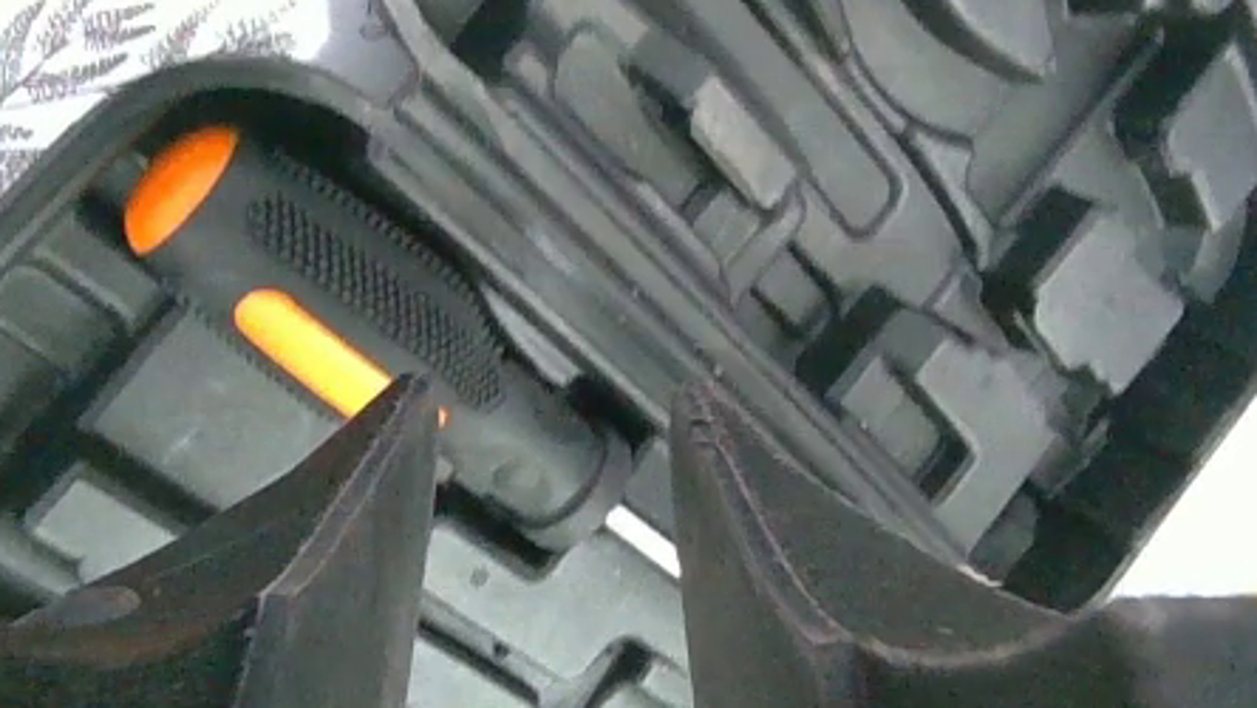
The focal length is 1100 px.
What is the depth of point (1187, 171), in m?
0.257
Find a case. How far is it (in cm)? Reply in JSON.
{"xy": [847, 83], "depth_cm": 23.1}
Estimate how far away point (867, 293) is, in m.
0.247
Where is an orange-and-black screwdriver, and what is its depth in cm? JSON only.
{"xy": [250, 233], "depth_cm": 16.4}
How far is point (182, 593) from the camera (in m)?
0.077
